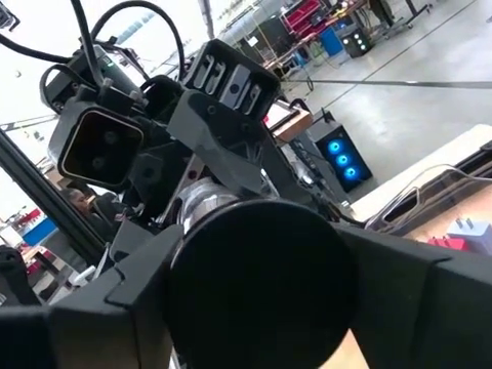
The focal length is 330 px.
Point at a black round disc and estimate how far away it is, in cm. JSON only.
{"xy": [260, 309], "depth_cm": 7.7}
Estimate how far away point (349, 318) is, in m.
0.081
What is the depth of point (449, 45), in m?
3.945
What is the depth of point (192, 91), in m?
0.191
